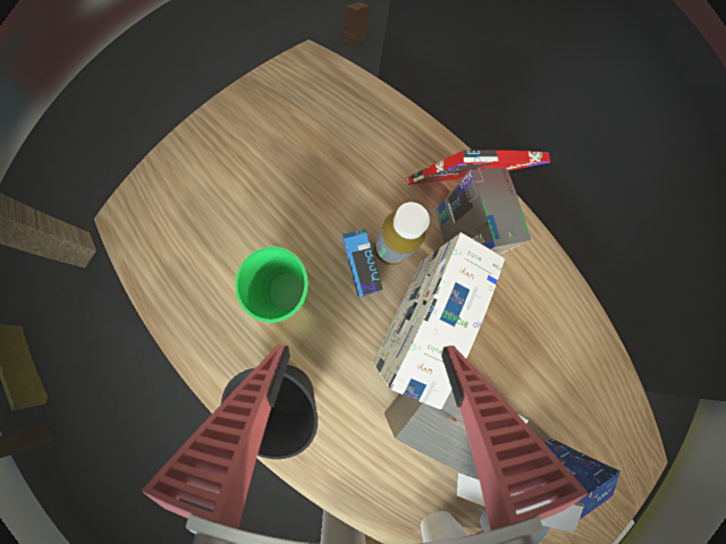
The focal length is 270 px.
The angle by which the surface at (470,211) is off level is 90°.
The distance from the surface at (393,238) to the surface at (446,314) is 8.8 cm.
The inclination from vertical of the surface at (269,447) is 9°.
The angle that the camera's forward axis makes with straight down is 10°.
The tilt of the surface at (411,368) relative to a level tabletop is 0°.
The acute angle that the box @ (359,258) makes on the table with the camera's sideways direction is 75°.
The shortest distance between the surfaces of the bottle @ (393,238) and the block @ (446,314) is 1.8 cm.
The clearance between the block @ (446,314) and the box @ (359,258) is 3.0 cm.
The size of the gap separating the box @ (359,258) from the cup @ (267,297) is 5.1 cm.
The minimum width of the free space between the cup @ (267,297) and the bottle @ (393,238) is 8.1 cm.
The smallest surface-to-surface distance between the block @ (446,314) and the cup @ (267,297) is 9.3 cm.
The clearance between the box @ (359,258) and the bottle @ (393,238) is 0.8 cm.
